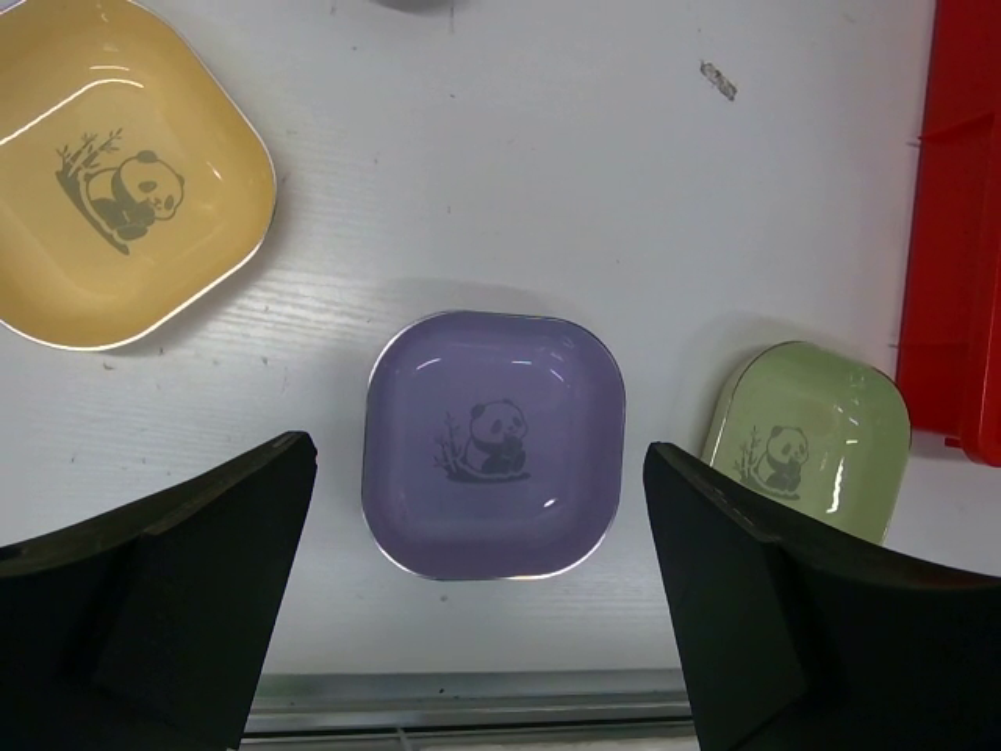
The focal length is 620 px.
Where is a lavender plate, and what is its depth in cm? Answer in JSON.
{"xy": [495, 426], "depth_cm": 35.9}
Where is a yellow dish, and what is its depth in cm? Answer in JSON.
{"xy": [136, 176], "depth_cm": 30.6}
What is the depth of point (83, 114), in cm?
29.8
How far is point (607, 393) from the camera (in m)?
0.36
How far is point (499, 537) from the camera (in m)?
0.36
